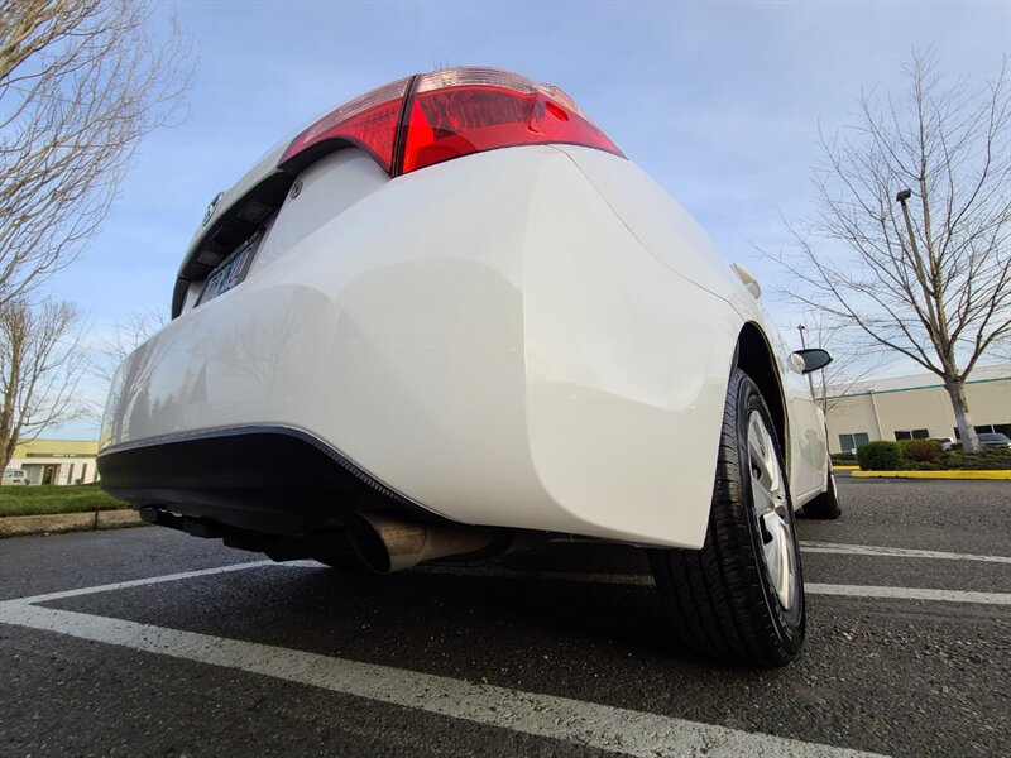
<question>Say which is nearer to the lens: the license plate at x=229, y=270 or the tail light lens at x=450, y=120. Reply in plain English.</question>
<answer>Out of the license plate at x=229, y=270 and the tail light lens at x=450, y=120, closest to the camera is the tail light lens.</answer>
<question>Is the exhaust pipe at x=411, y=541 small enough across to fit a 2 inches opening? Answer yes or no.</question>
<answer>no</answer>
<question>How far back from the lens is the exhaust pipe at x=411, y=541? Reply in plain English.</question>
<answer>The exhaust pipe at x=411, y=541 lies at roughly 36.0 inches from the camera.</answer>
